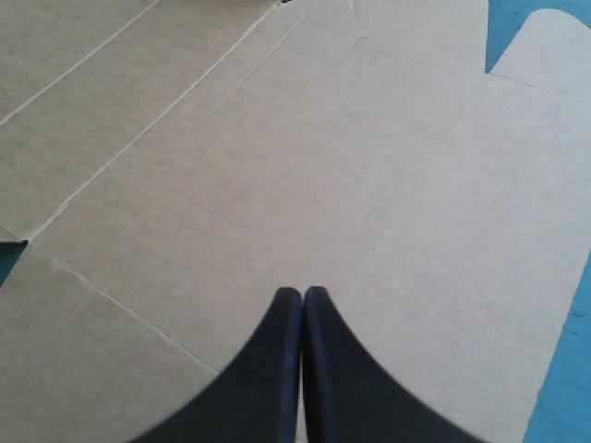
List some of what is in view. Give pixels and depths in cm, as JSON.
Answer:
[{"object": "lid board", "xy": [323, 138], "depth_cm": 31.2}]

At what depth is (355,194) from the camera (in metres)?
0.29

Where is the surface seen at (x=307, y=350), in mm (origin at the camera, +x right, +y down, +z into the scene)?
(3, 31, 95)

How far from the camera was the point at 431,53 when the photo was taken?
1.166 feet

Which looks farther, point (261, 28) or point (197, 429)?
point (261, 28)

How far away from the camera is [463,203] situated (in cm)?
28.0

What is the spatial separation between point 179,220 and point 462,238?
169 millimetres

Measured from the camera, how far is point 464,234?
0.27 meters

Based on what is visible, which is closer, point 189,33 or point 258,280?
point 258,280

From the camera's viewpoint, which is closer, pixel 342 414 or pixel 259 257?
pixel 342 414

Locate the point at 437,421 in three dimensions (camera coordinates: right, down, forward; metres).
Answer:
(0.020, 0.031, 0.064)

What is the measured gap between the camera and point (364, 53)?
0.36 meters

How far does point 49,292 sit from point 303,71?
8.94 inches

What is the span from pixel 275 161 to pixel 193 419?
0.806ft

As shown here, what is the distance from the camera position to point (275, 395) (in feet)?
0.23

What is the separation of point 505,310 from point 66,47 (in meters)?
0.37

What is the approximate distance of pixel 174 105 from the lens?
0.34 metres

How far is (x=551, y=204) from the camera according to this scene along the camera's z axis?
27.8 cm
